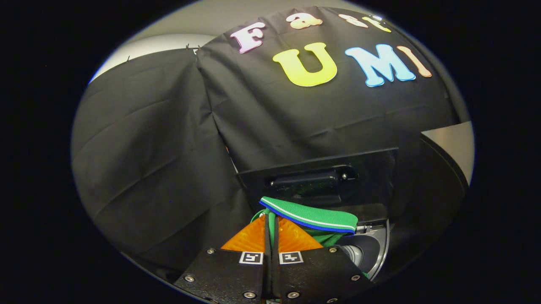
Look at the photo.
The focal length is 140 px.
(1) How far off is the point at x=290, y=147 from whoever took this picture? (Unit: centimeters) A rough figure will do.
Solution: I'd estimate 68 cm.
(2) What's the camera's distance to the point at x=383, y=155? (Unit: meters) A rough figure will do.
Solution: Close to 0.17 m.
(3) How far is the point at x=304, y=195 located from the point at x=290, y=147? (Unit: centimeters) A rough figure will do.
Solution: roughly 42 cm
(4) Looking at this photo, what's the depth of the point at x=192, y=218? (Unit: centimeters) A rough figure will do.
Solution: Maybe 54 cm.
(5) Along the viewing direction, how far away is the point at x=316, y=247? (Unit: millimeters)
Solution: 77 mm.
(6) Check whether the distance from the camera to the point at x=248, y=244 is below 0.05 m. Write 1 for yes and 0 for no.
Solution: 0
